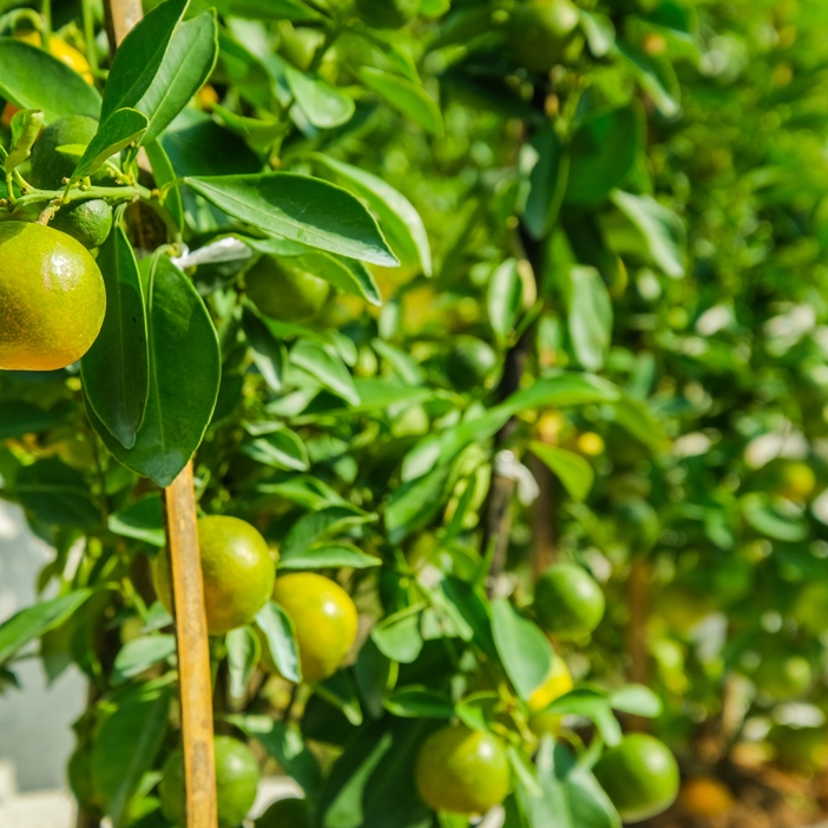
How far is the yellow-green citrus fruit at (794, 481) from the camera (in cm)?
87.0
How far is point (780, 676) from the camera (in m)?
0.91
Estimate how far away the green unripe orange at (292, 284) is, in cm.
38.3
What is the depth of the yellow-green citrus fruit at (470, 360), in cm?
51.3
